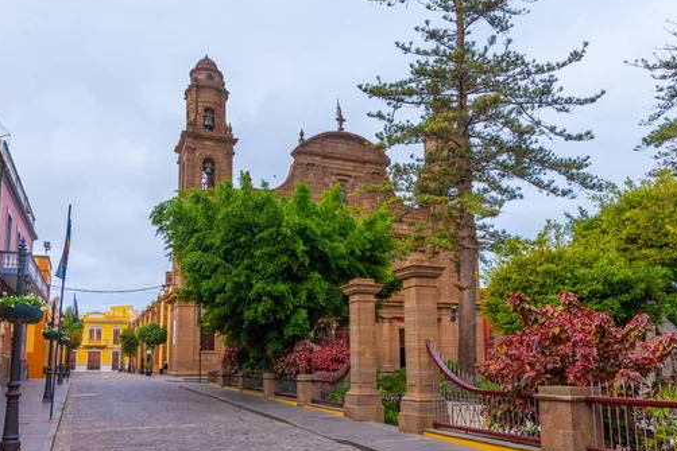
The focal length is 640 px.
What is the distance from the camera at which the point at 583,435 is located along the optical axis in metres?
7.56

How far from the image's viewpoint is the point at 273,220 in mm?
18176

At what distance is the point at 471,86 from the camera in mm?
21072

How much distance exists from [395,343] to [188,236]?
21241 millimetres

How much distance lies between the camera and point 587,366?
25.6ft

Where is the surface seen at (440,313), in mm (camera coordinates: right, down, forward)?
(6382, 5508, 40728)

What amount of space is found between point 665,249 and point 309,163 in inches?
825

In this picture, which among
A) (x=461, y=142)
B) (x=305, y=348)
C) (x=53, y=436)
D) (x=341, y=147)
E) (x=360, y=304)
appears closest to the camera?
(x=53, y=436)

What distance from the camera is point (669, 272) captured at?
2425 centimetres

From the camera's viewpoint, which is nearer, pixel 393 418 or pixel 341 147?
pixel 393 418

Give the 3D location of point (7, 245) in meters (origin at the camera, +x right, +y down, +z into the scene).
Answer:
(-12.32, 0.75, 23.49)

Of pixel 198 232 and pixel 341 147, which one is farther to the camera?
pixel 341 147

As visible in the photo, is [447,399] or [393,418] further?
[393,418]

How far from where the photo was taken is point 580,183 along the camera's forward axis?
20562 mm

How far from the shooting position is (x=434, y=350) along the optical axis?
11.1 metres

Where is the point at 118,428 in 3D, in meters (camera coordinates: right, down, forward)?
(-4.26, 3.94, 12.27)

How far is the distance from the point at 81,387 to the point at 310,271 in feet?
56.6

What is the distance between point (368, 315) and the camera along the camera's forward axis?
44.5ft

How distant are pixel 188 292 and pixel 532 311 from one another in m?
13.8

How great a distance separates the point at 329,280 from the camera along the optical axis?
62.1 ft

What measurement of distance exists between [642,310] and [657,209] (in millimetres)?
4054

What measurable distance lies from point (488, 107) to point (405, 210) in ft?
15.8

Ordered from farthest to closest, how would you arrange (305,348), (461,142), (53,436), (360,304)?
(461,142) → (305,348) → (360,304) → (53,436)
